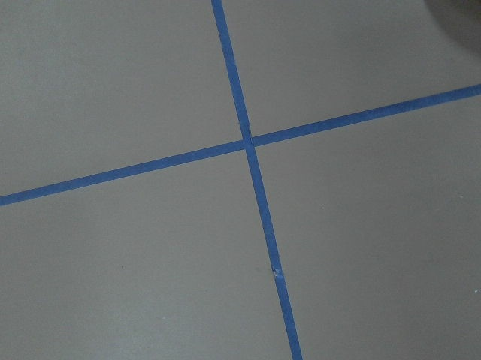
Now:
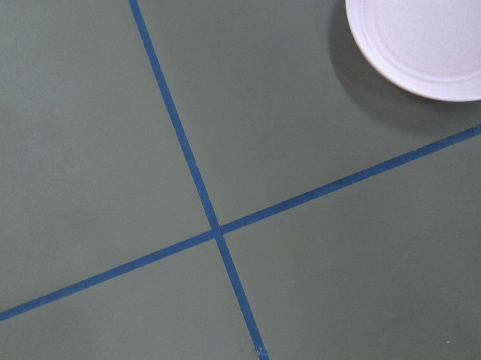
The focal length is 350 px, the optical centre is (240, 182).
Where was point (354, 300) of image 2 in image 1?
[386, 236]
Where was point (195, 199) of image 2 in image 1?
[229, 103]
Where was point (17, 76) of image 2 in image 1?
out of view
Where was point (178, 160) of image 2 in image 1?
[215, 54]
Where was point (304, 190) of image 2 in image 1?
[355, 110]
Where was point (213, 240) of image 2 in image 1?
[243, 151]
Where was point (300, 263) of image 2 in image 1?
[335, 189]
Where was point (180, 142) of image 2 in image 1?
[221, 32]
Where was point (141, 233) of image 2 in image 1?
[164, 132]
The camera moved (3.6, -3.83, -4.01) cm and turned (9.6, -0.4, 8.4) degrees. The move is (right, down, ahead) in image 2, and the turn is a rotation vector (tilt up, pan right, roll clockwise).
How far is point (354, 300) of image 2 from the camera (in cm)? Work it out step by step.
Match in image 1: (386, 236)
Lens distortion: small
With the camera's turn undone = (386, 236) rotated by (-9.6, 0.4, -8.4) degrees = (405, 275)
Disparity in x = 405 - 354 = 51 px
Pixels from centre = 405 - 240 = 165 px
Depth = (focal length · move right - pixels from centre · move ahead) / disparity = (350 · 3.6 - 165 · (-4.01)) / 51 = (1260 - (-661.65)) / 51 = 1921.65 / 51 = 37.7 cm
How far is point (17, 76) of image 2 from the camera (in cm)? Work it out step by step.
Match in image 1: out of view, so can't triangulate
Estimated depth ≈ 44.1 cm
